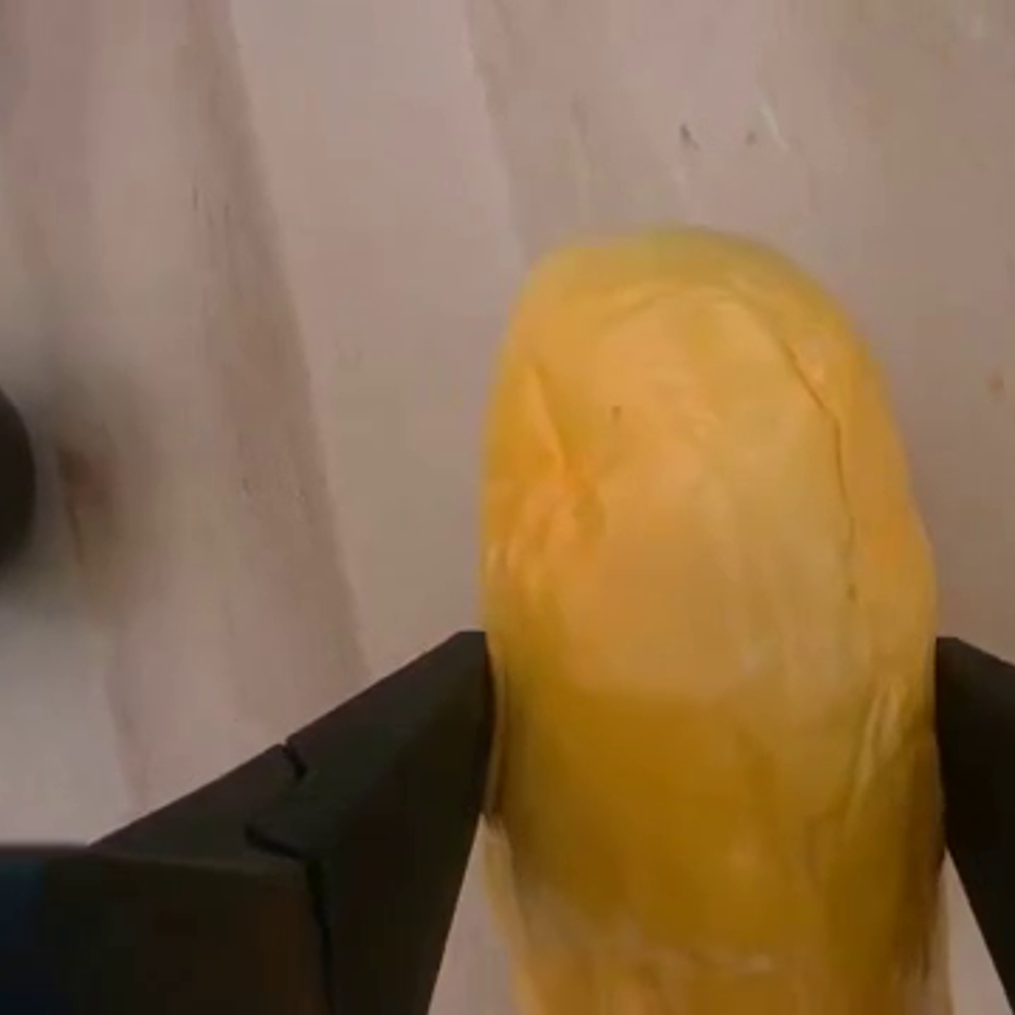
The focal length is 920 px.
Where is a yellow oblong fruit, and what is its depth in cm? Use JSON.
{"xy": [714, 804], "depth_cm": 8.9}
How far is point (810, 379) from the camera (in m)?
0.097
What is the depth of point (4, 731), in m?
0.165
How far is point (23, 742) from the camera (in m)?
0.164
